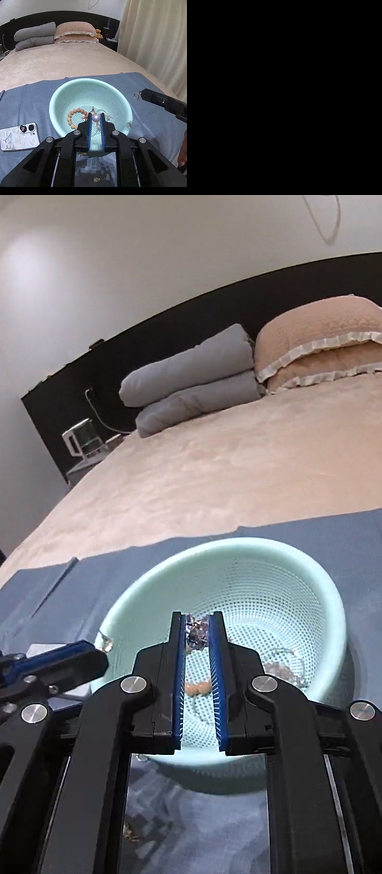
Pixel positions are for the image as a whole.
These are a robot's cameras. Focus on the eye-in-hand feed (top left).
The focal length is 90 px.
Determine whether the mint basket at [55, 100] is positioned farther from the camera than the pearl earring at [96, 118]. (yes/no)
Yes
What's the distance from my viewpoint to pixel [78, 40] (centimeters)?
115.0 centimeters from the camera.
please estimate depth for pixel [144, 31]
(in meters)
0.942 meters or so.
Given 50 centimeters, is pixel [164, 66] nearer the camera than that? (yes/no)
No
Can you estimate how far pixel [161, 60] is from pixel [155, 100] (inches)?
~46.6 inches
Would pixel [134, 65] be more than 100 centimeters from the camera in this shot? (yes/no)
No
